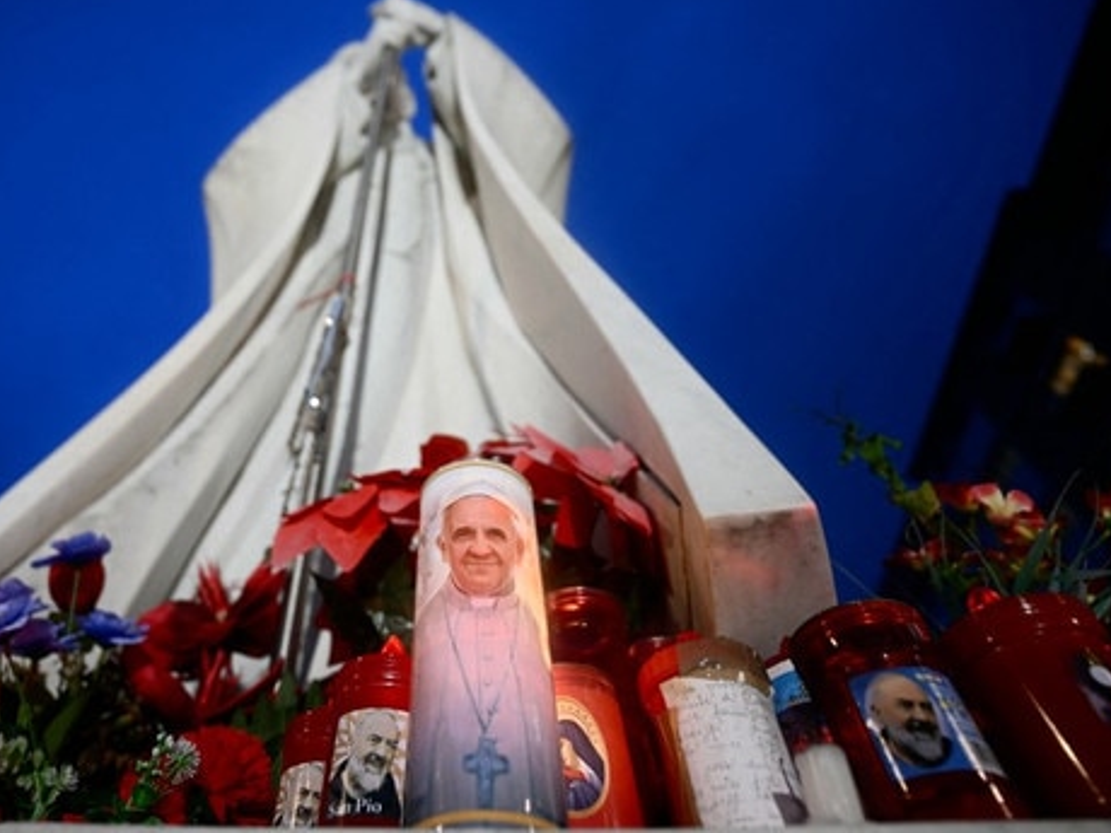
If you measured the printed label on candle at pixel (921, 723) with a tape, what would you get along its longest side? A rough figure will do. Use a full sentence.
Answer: The estimated length of the printed label on candle at pixel (921, 723) is 8 centimeters.
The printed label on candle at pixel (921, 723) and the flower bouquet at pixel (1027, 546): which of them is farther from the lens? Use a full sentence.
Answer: Of the printed label on candle at pixel (921, 723) and the flower bouquet at pixel (1027, 546), the one with the larger depth is the flower bouquet.
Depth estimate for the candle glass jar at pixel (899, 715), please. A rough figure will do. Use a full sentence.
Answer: The candle glass jar at pixel (899, 715) sits 49 centimeters from the camera.
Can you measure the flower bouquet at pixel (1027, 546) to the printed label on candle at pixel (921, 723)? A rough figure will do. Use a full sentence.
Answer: The actual distance between the flower bouquet at pixel (1027, 546) and the printed label on candle at pixel (921, 723) is close to 32 centimeters.
